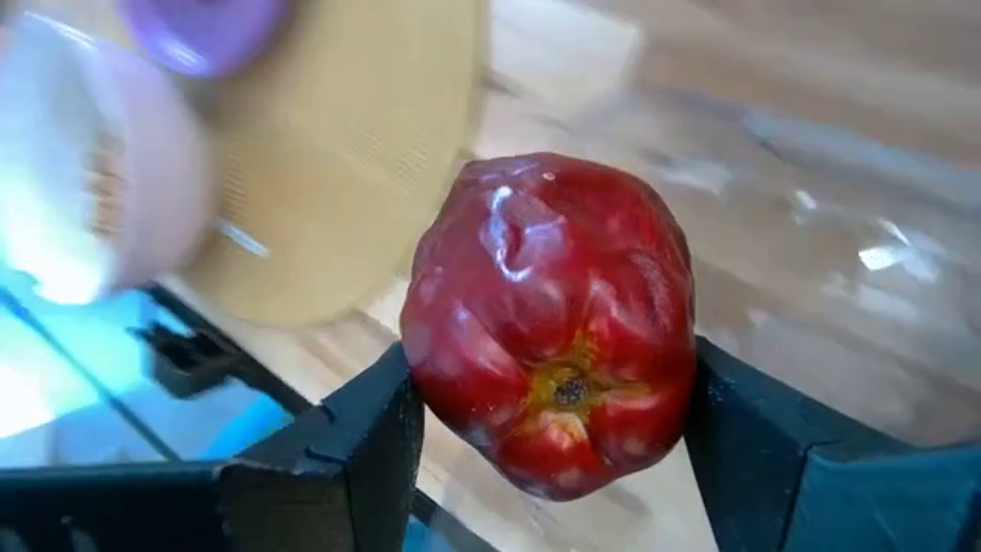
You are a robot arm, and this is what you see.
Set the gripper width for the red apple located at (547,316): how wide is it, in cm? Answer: Best guess: 5.3 centimeters.
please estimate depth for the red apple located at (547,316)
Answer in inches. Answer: Estimated at 3.0 inches.
